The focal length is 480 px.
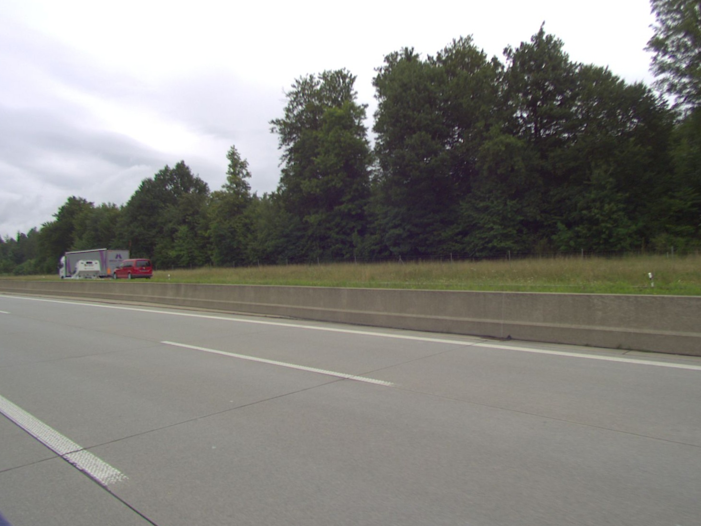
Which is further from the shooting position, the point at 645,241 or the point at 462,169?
the point at 462,169

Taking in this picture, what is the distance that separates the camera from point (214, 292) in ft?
61.6

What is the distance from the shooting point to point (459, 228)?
168 feet

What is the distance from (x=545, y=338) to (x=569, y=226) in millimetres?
42527

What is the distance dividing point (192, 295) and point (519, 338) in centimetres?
1438

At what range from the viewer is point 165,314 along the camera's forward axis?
17173mm

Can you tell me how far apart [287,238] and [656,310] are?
6144 cm

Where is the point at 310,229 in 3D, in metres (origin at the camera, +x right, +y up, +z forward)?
(-5.68, 4.63, 67.72)

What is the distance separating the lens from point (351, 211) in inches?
2462

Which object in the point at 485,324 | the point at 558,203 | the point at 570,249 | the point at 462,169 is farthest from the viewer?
the point at 462,169

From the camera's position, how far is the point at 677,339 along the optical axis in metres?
8.14

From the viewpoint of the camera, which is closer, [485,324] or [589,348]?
[589,348]

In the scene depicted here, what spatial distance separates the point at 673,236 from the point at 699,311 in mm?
37573

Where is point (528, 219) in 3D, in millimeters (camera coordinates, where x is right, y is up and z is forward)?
(18601, 4467, 49552)

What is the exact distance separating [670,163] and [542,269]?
19.4 m

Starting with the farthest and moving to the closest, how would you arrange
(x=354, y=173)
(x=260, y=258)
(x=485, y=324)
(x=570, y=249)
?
(x=260, y=258)
(x=354, y=173)
(x=570, y=249)
(x=485, y=324)

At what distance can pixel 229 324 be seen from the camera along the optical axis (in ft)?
44.1

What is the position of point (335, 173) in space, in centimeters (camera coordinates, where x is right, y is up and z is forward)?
(-188, 1137, 6227)

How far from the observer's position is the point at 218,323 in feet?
44.7

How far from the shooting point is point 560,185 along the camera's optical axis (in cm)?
4641

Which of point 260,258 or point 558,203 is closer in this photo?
point 558,203

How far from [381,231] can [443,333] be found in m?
49.9

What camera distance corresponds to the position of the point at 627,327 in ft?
28.7
